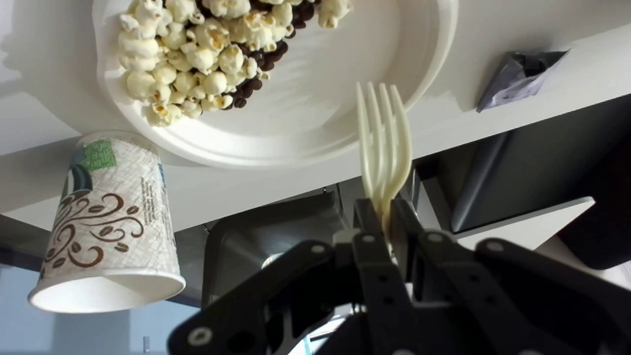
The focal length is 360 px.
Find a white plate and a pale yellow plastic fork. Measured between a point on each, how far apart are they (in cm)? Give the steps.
White plate: pixel (320, 88), depth ≈ 28.0 cm
Pale yellow plastic fork: pixel (384, 147), depth ≈ 17.5 cm
Difference in the image plane ≈ 6.3 cm
Depth difference = 28.0 - 17.5 = 10.5 cm
Distance = √(difference in the image plane² + depth difference²) = √(6.3² + 10.5²) = 12.2 cm
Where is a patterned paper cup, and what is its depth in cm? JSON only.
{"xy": [113, 212], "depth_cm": 23.1}
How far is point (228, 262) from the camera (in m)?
1.327
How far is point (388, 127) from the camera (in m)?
0.178
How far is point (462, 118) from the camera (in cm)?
36.7
